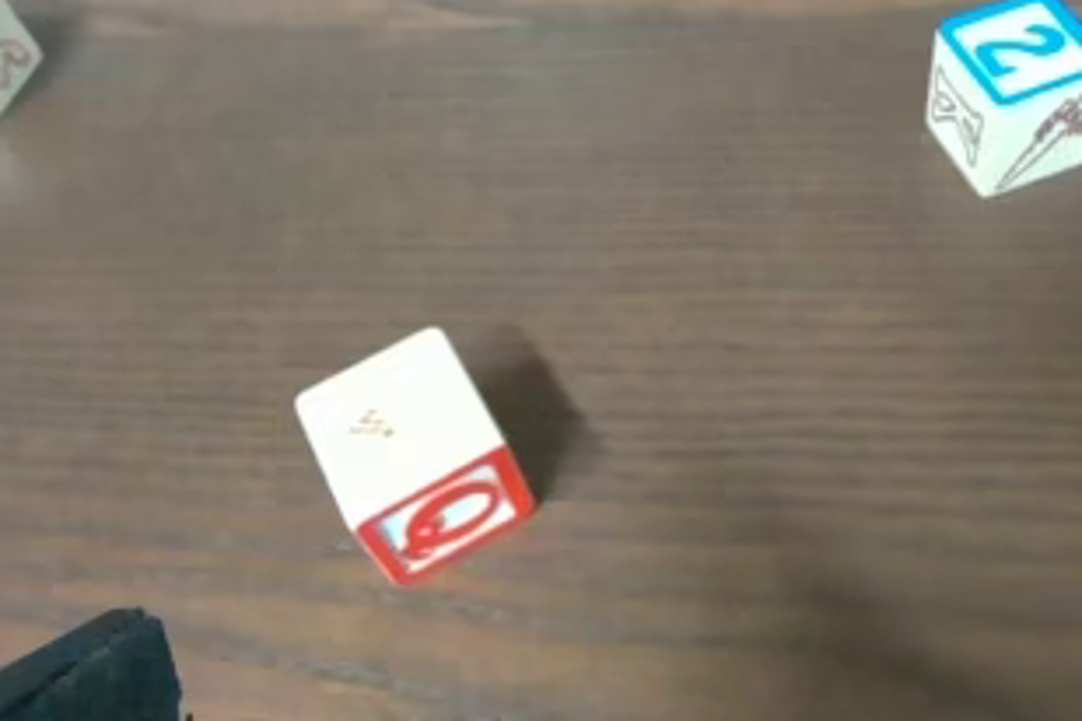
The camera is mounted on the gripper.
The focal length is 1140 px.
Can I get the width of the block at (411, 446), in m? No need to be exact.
0.03
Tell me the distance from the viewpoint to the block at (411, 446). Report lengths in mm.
204
